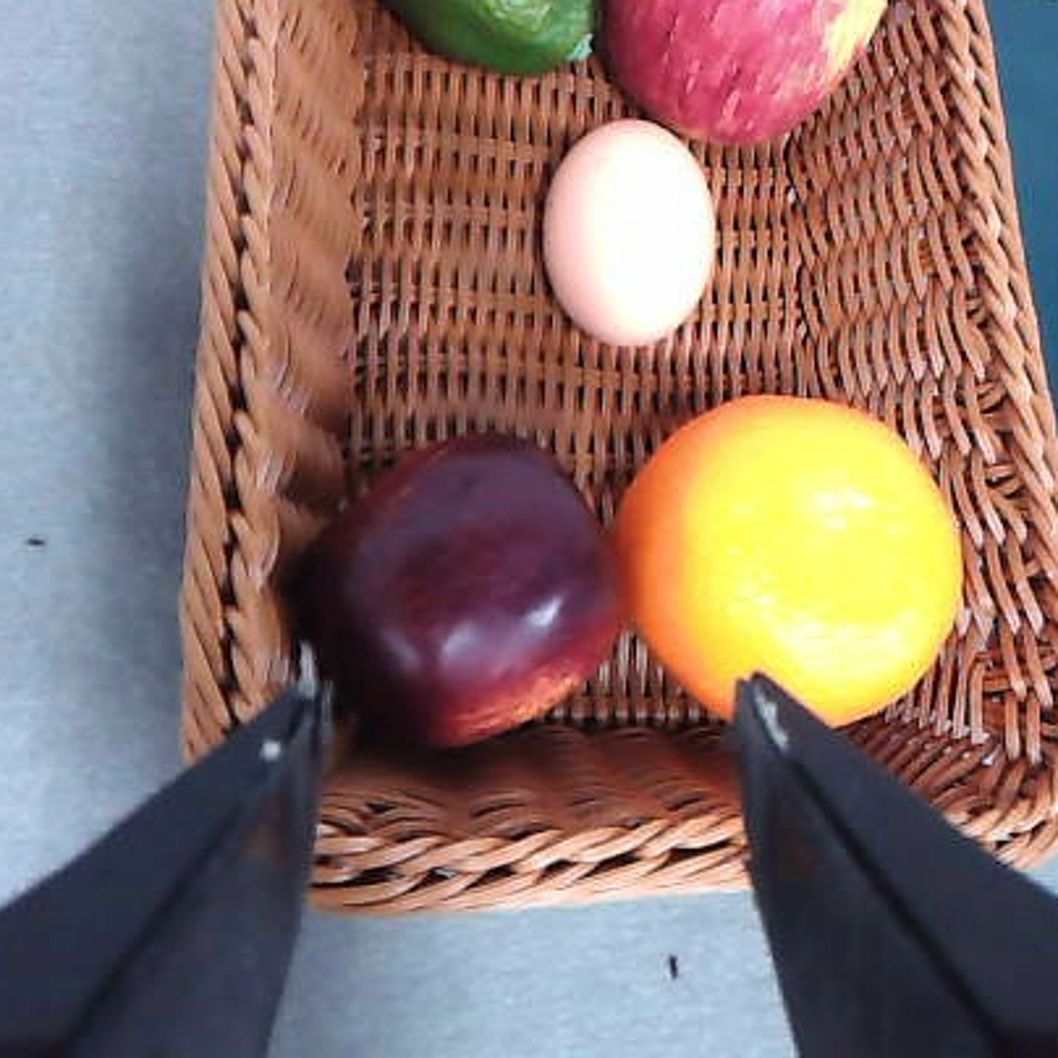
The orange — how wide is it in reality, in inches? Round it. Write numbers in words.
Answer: Three inches
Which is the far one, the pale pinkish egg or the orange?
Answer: The pale pinkish egg
